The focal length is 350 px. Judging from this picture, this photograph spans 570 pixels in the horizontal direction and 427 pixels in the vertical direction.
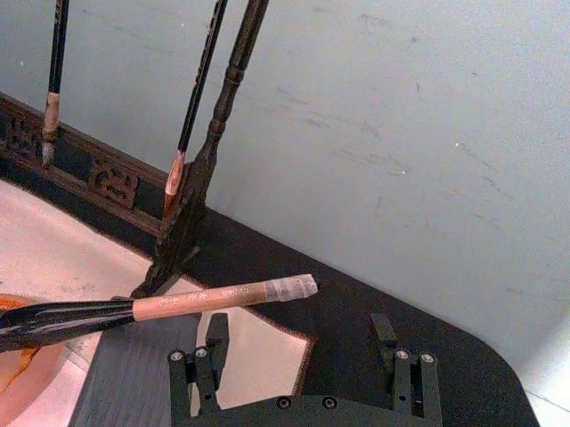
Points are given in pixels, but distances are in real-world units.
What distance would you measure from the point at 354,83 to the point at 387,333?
1.040 ft

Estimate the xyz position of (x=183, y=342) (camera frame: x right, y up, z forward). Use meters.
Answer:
(-0.066, -0.085, 0.232)

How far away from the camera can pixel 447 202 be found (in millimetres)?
412

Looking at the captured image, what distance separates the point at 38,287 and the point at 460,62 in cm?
44.5

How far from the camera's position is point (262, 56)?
1.349ft

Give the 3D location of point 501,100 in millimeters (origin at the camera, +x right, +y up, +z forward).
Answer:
(227, 119, 361)

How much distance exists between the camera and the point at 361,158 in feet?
1.38

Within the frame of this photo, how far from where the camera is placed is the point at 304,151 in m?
0.44

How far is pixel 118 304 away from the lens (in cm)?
21.1

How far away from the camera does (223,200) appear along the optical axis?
493mm

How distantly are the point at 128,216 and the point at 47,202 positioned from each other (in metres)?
0.13

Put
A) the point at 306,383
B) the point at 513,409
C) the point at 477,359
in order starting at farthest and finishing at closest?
1. the point at 477,359
2. the point at 513,409
3. the point at 306,383

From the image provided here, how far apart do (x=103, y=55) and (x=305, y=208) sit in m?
0.34

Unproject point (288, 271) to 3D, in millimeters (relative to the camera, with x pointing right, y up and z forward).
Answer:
(6, -71, 429)

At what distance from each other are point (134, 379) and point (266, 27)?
0.37 meters

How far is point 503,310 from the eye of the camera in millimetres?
439

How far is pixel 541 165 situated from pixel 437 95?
134mm

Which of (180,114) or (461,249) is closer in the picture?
(461,249)

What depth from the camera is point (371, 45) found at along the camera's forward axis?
0.38 metres

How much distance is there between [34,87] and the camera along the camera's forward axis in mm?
514

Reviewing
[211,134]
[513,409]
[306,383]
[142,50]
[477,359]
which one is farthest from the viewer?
[142,50]

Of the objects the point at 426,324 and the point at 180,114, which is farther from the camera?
the point at 180,114

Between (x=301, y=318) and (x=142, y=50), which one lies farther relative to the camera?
(x=142, y=50)
